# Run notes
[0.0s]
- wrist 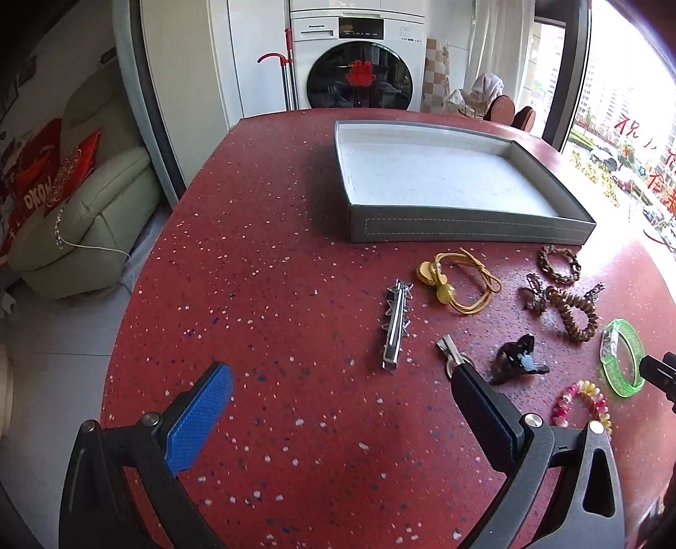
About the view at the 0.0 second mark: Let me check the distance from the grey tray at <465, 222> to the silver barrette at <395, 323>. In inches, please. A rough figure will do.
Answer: 4in
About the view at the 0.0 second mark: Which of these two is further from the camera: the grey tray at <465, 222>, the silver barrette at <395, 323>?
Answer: the grey tray
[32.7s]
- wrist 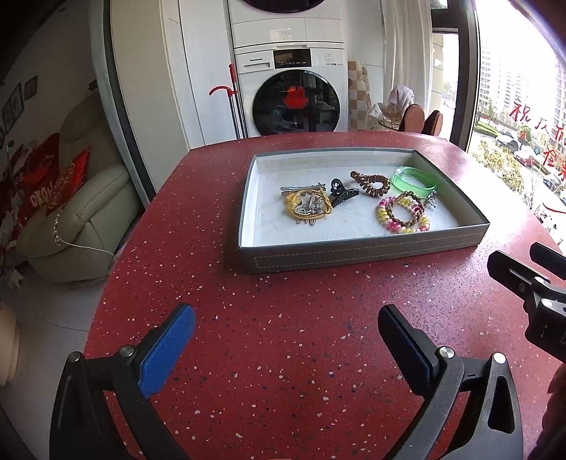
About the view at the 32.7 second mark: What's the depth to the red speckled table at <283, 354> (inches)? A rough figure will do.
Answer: 6in
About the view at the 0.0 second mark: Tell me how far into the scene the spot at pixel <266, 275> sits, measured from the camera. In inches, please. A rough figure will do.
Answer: 7in
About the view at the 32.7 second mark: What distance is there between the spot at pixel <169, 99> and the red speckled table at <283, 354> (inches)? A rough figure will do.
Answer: 40in
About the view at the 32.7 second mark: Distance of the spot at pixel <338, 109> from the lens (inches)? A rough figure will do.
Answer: 42in
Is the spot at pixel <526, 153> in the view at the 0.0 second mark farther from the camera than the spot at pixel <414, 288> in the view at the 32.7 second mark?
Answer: yes
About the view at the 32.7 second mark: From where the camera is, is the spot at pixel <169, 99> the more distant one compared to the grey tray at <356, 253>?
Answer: yes
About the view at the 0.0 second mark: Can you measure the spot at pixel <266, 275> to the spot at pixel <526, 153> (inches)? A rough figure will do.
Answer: 16in
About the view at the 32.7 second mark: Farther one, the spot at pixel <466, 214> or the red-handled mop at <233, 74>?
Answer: the red-handled mop at <233, 74>
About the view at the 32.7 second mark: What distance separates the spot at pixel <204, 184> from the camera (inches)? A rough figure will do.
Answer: 14in
